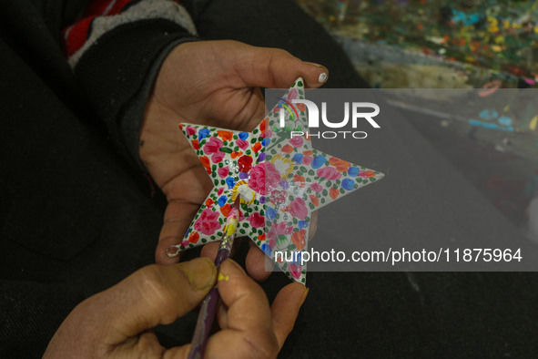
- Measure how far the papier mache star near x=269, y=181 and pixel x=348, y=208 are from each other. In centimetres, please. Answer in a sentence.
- The estimated distance from pixel x=348, y=208 to the papier mache star near x=269, y=181 is 7.8 cm.
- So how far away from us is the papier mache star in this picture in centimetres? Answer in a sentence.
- From where the picture was taken, the papier mache star is about 26.1 cm away.
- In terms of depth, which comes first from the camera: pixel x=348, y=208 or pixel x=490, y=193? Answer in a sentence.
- In this photo, of pixel x=348, y=208 and pixel x=490, y=193, the one closer to the camera is pixel x=348, y=208.
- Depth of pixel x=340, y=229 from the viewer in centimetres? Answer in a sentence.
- The z-distance from the camera to pixel x=340, y=229 is 31.1 cm.
